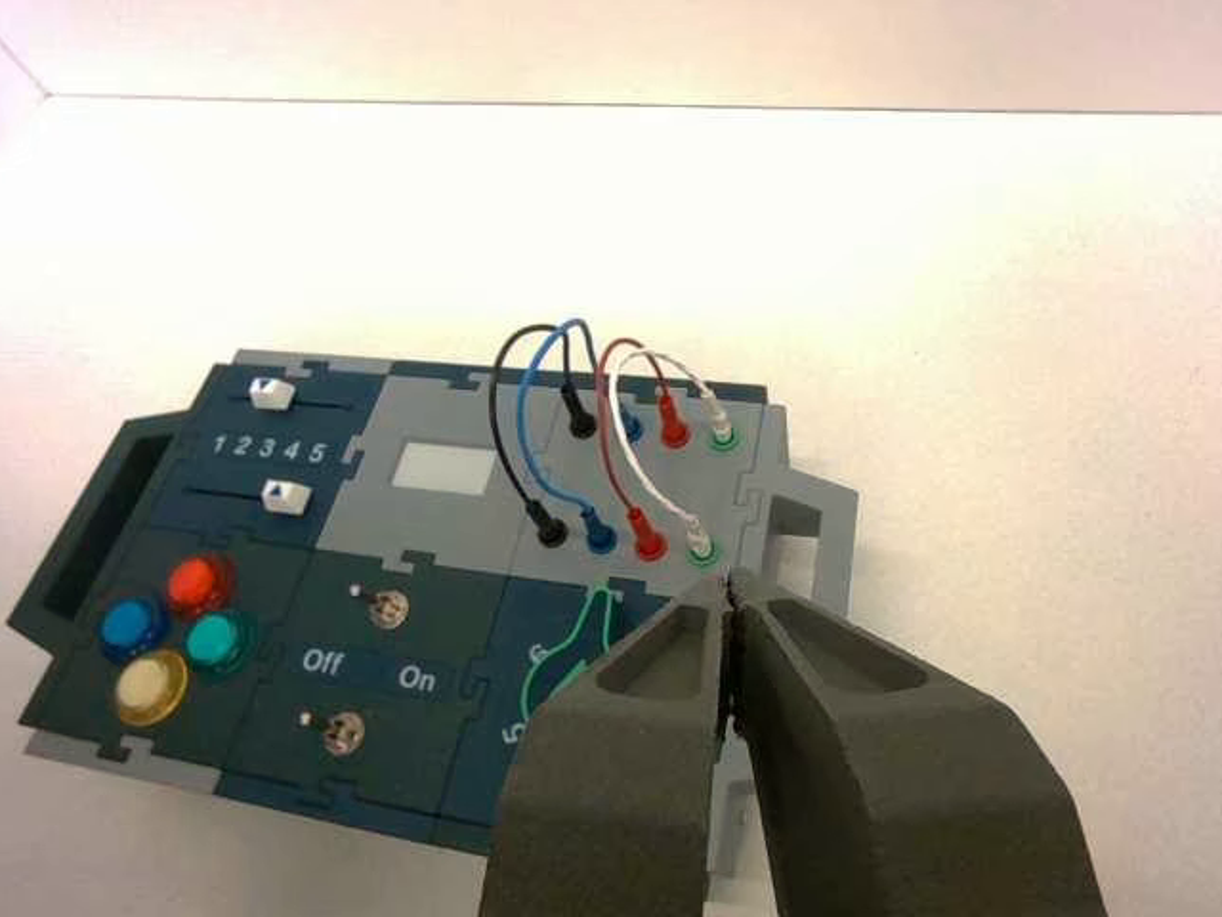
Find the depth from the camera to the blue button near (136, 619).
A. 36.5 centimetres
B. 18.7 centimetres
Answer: A
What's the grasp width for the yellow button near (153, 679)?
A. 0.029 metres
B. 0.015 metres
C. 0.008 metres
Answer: A
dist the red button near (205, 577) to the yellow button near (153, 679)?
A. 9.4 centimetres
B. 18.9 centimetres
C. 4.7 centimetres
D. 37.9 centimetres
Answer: C
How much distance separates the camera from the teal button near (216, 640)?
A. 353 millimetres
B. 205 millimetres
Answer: A
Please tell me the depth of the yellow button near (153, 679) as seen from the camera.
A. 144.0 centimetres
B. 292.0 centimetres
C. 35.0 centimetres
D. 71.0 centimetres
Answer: C
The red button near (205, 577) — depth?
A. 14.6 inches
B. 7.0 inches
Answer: A
